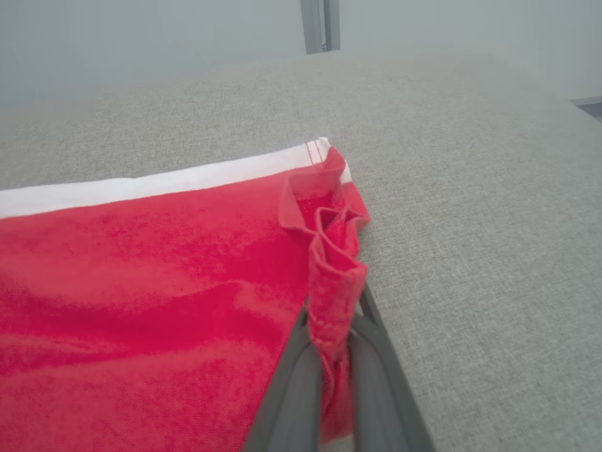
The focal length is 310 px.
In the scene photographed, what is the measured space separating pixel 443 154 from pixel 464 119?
4.8 cm

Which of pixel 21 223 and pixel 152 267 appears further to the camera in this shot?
pixel 21 223

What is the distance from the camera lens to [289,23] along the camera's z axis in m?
0.575

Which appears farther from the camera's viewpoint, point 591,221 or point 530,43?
point 530,43

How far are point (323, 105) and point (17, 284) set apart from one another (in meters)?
0.210

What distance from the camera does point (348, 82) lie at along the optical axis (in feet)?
0.889

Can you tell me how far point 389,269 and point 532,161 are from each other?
0.403 ft

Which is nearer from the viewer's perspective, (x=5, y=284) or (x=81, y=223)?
(x=5, y=284)

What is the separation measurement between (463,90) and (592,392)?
0.750 ft

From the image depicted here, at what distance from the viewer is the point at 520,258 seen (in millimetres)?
134

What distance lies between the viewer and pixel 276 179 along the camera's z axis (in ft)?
0.555

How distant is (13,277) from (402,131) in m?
0.221

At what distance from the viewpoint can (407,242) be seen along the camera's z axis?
0.147 metres

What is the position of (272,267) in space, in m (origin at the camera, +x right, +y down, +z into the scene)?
(-0.012, 0.018, 0.134)

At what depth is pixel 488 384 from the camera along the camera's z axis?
10.2 cm

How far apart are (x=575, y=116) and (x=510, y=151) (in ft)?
0.262

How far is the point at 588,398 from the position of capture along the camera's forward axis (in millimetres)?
93

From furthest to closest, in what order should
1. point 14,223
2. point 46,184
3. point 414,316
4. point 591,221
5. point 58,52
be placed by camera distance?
point 58,52 → point 46,184 → point 14,223 → point 591,221 → point 414,316

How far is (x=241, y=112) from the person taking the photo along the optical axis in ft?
0.825

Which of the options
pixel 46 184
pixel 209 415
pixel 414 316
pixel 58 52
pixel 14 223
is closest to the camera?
pixel 209 415

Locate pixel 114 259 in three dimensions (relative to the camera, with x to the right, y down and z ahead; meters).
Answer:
(-0.083, 0.015, 0.146)

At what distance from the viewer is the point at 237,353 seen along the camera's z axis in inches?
4.44

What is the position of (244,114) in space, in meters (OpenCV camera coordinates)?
(-0.042, -0.084, 0.248)
